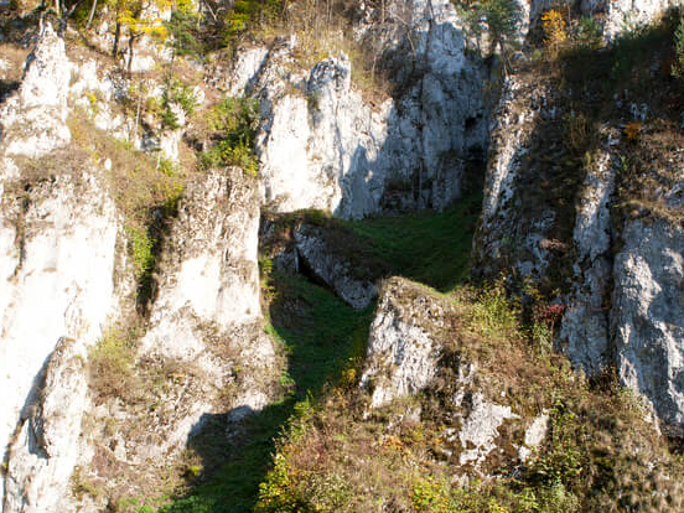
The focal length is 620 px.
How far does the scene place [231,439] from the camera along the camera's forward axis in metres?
16.3

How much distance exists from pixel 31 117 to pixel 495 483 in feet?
51.9

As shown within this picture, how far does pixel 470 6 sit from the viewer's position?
115 feet

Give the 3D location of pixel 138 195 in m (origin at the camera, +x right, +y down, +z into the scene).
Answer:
(-6.24, -1.90, 19.51)

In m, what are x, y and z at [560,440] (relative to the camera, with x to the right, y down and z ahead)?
(4.62, 3.88, 12.91)

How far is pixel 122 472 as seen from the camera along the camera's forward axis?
49.4 ft

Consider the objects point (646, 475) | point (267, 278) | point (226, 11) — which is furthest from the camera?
point (226, 11)

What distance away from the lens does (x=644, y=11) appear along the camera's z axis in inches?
786

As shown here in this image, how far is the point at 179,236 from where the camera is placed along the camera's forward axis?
1803 cm

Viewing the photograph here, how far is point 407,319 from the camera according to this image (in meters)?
14.6

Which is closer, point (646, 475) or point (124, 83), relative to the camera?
point (646, 475)

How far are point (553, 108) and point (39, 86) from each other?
1540 centimetres

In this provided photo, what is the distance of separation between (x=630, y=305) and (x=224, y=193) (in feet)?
38.7

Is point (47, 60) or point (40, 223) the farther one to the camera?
point (47, 60)

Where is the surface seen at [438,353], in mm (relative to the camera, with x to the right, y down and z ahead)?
(2223, 2229, 14180)

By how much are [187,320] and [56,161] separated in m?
5.56

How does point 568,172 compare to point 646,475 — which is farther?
point 568,172

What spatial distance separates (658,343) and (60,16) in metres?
24.6

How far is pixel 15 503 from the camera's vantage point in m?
14.0

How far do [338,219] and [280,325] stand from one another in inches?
264

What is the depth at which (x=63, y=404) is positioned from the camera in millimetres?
14511

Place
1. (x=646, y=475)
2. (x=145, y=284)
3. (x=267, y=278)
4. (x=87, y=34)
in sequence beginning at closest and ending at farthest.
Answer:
(x=646, y=475)
(x=145, y=284)
(x=267, y=278)
(x=87, y=34)

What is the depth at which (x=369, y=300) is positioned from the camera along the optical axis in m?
22.6
